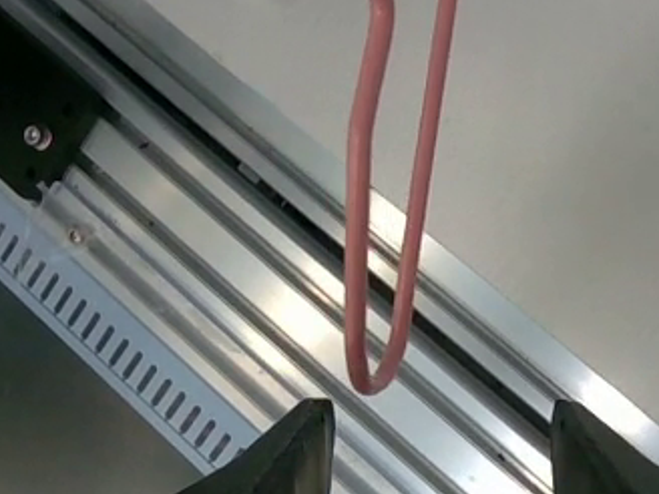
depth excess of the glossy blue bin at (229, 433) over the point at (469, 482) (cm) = not in frame
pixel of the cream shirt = no cream shirt in view
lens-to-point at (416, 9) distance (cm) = 36.9
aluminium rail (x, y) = (203, 229)
